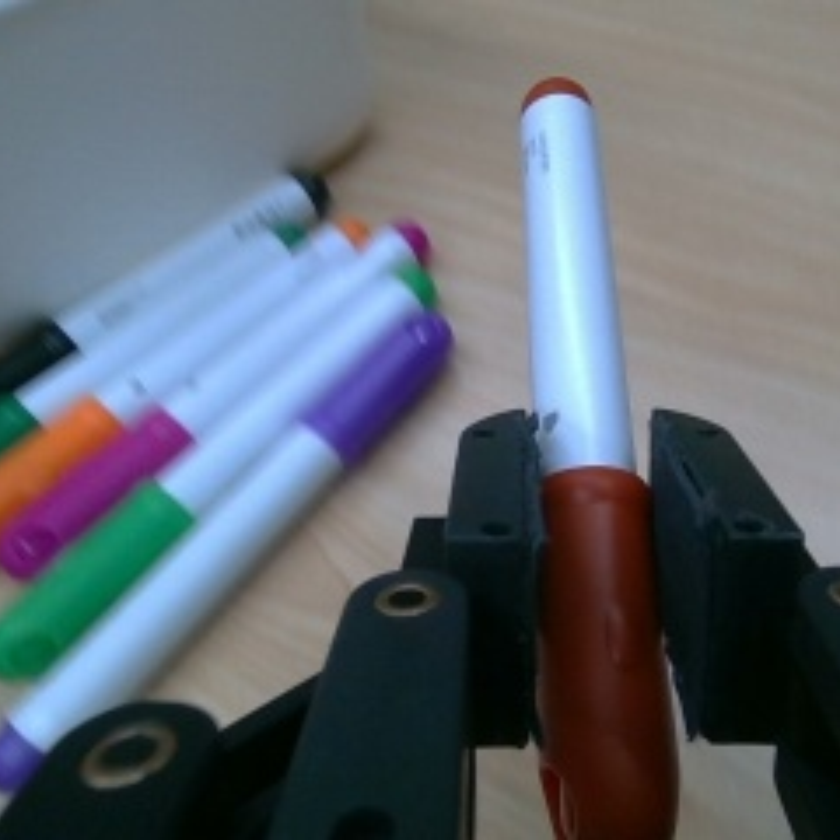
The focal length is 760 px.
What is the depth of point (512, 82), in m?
0.289
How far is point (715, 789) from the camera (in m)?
0.142
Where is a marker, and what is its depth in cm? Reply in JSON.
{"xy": [117, 656], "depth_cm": 14.9}
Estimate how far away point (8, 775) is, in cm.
13.7
